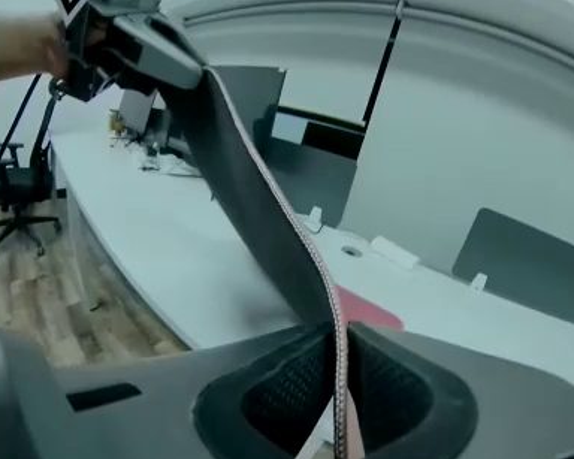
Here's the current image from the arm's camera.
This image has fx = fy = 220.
**Find the depth of pixel column 156, row 133.**
The scene depth at pixel column 156, row 133 is 127.6 cm.

**Looking at this photo, what's the depth of pixel column 468, row 210?**
The distance from the camera to pixel column 468, row 210 is 71.7 cm.

**Not the pixel distance, the real one: how far is pixel column 250, row 99 from pixel column 468, row 210?**
The distance separating pixel column 250, row 99 and pixel column 468, row 210 is roughly 93.3 cm.

**In terms of depth, which comes first from the camera: pixel column 488, row 295 or pixel column 189, row 32?**
Of pixel column 488, row 295 and pixel column 189, row 32, the one in front from the camera's view is pixel column 488, row 295.

**Pixel column 239, row 283 or pixel column 250, row 99, farther from camera?**
In this photo, of pixel column 239, row 283 and pixel column 250, row 99, the more distant one is pixel column 250, row 99.

